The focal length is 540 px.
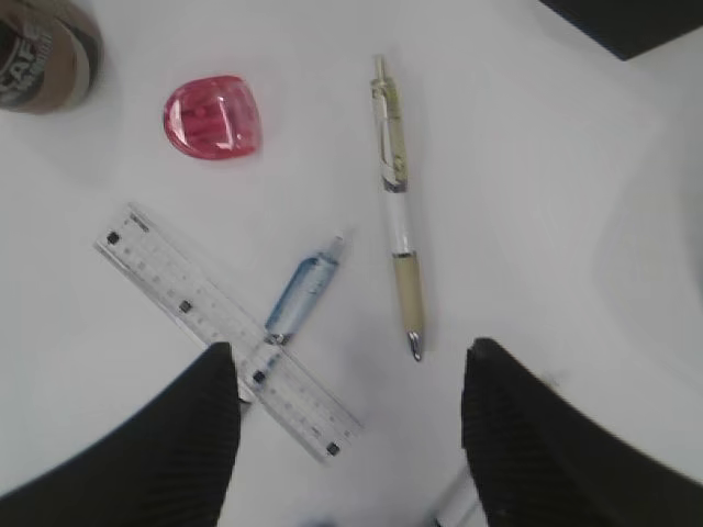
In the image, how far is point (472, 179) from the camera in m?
0.270

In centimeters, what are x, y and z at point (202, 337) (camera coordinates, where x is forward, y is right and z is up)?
(28.1, -7.9, -4.9)

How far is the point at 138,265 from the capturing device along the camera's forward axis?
0.912 ft

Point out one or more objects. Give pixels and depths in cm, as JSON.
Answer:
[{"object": "ruler", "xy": [224, 328], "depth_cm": 28.0}, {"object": "blue pen", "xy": [308, 295], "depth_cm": 26.9}, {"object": "pink sharpener", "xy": [214, 118], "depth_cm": 25.2}, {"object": "beige pen", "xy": [398, 210], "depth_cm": 26.5}]

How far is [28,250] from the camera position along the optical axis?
27.9 centimetres

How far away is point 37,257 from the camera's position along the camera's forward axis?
0.916 ft

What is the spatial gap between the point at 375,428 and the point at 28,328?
0.189 metres

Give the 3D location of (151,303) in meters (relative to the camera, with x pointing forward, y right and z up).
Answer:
(0.280, -0.105, -0.032)

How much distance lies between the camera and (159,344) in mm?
282

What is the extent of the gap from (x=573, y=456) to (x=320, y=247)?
207 mm

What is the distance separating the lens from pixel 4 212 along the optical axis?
0.277m

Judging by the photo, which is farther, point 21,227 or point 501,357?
point 21,227

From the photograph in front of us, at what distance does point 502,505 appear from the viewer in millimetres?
96

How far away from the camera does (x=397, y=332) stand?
278 millimetres

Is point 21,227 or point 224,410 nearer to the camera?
point 224,410

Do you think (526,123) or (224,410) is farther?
(526,123)

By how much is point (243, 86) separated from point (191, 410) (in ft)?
0.652

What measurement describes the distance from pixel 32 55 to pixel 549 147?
231 millimetres
